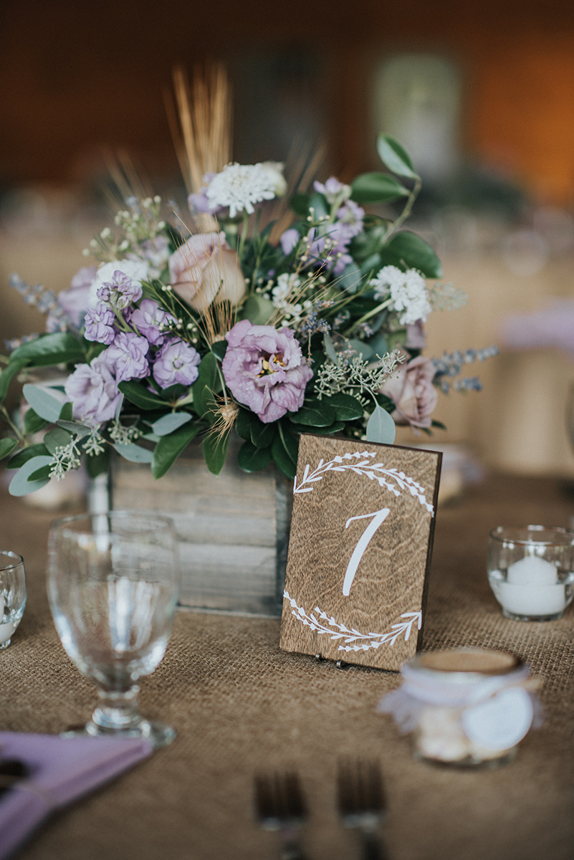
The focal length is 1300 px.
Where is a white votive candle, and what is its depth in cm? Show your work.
Pixel: (532, 588)
Edge pixels: (497, 583), (565, 596)
Size in pixels = √((565 − 497)² + (596 − 583)²) = 69 px
Physical size ≈ 5.7 cm
Depth = focal length × physical size ÷ size in pixels = 1300 × 5.7 ÷ 69 = 107.4 cm
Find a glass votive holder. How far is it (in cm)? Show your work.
Pixel: (463, 706)
Edge pixels: (379, 704), (539, 709)
Size in pixels = √((539 − 379)² + (709 − 704)²) = 160 px
Physical size ≈ 10.2 cm
Depth = focal length × physical size ÷ size in pixels = 1300 × 10.2 ÷ 160 = 82.9 cm
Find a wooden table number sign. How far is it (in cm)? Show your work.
Pixel: (360, 550)
Edge pixels: (348, 662), (369, 442)
Size in pixels = √((369 − 348)² + (662 − 442)²) = 221 px
Physical size ≈ 16.6 cm
Depth = focal length × physical size ÷ size in pixels = 1300 × 16.6 ÷ 221 = 97.6 cm
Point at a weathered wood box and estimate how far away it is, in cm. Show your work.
Pixel: (217, 529)
Edge pixels: (120, 459), (281, 605)
Size in pixels = √((281 − 120)² + (605 − 459)²) = 217 px
Physical size ≈ 18.4 cm
Depth = focal length × physical size ÷ size in pixels = 1300 × 18.4 ÷ 217 = 110.2 cm
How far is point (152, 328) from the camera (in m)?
1.02
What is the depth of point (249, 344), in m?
0.98
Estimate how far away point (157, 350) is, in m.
1.03
